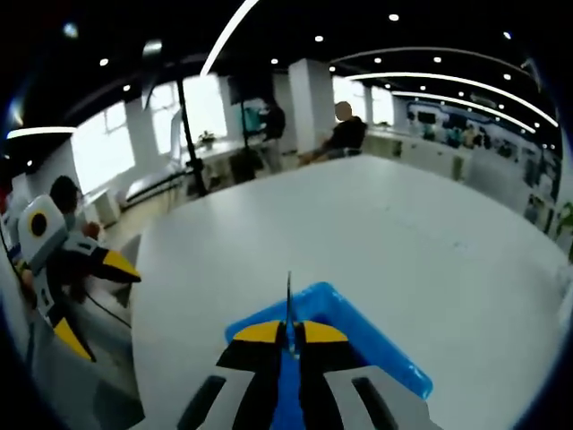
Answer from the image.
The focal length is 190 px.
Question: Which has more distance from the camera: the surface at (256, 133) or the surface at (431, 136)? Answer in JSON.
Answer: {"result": "surface at (431, 136)"}

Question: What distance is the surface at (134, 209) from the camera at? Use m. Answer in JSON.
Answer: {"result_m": 2.77}

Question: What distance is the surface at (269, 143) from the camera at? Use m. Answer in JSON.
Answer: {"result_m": 2.00}

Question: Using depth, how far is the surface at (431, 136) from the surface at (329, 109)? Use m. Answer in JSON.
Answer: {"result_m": 2.68}

